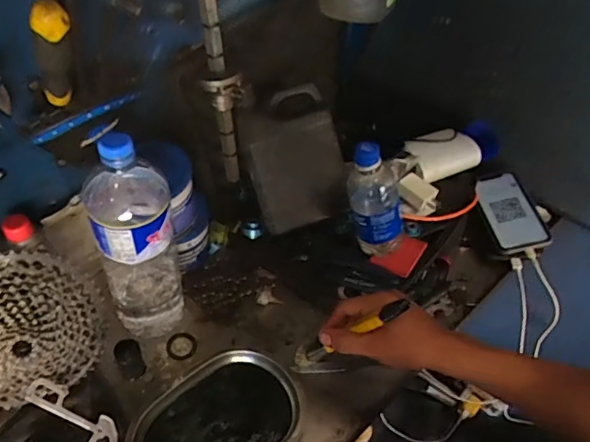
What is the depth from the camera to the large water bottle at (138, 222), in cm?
59.1
